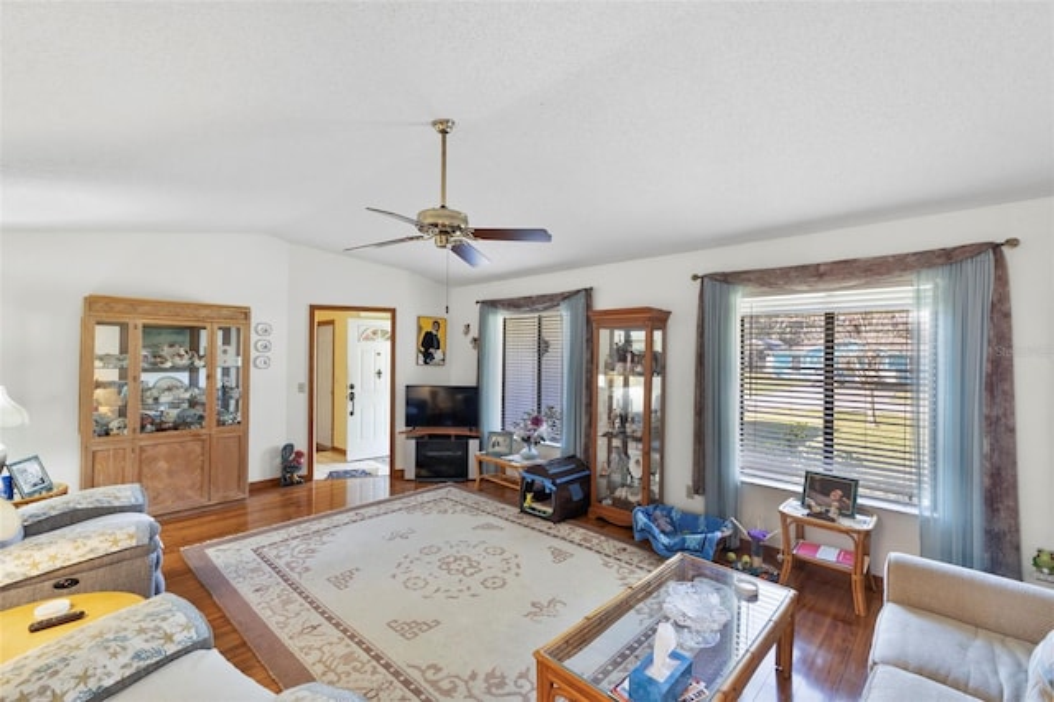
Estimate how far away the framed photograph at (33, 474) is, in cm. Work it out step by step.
Opposite edges: (23, 458), (37, 496)
True size ≈ 28.8 cm
Size in pixels = √((37 - 23)² + (496 - 458)²) = 40 px
Focal length ≈ 480 px
Distance from the camera = focal length · true size / size in pixels = 480 · 28.8 / 40 = 345.6 cm
